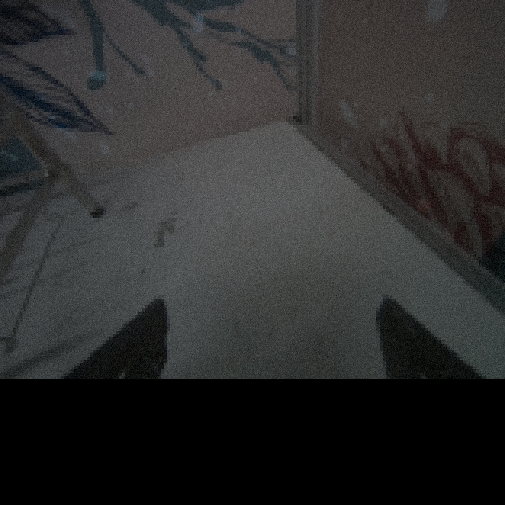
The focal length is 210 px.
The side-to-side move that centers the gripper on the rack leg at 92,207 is 26.5 cm left.
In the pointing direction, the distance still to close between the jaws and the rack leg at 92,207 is 20.9 cm.
